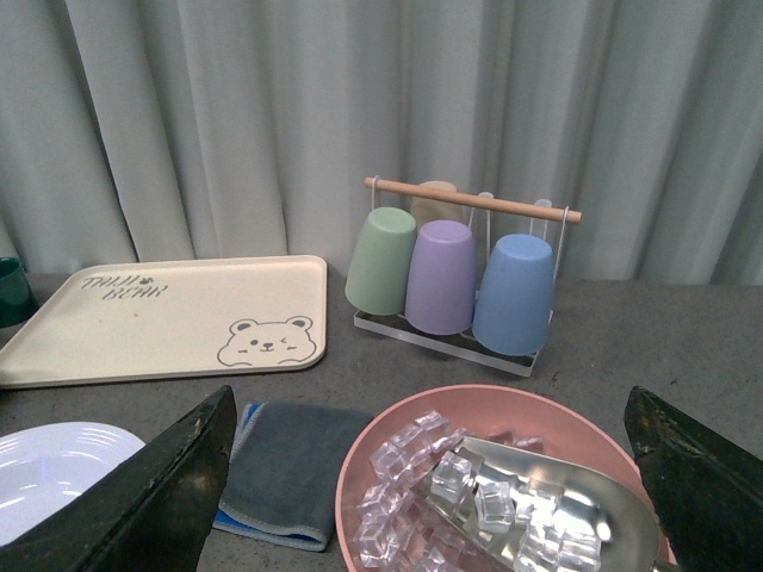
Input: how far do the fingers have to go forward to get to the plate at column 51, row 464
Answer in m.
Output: I'd say 0.203 meters.
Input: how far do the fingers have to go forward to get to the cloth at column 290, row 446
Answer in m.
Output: I'd say 0.228 meters.
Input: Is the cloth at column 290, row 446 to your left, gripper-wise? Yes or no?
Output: yes
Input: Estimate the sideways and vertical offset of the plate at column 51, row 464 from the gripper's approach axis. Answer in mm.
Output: The gripper should go 297 millimeters left and 266 millimeters down.
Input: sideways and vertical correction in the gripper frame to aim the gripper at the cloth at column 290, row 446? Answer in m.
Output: The in-plane displacement from the gripper axis to the cloth at column 290, row 446 amounts to 0.092 meters left and 0.269 meters down.
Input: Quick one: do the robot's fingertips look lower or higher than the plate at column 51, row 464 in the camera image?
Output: The robot's fingertips are higher in the camera image.
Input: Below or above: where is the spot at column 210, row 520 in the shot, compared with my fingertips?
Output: The spot at column 210, row 520 appears below the fingertips in the shot.
